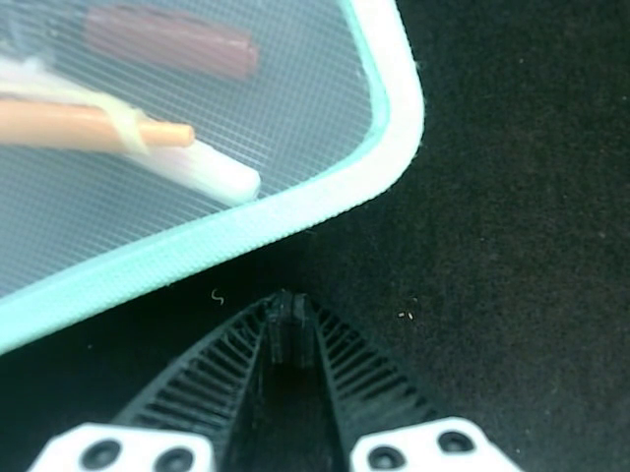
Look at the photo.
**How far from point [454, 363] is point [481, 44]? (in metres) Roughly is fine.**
I'd say 0.09 metres.

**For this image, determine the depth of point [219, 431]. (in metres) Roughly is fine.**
0.08 metres, roughly.

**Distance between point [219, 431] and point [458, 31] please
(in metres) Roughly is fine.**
approx 0.12 metres

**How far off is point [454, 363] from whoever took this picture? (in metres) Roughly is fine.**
Maybe 0.13 metres.

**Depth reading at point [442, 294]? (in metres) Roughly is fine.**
It's about 0.13 metres away.

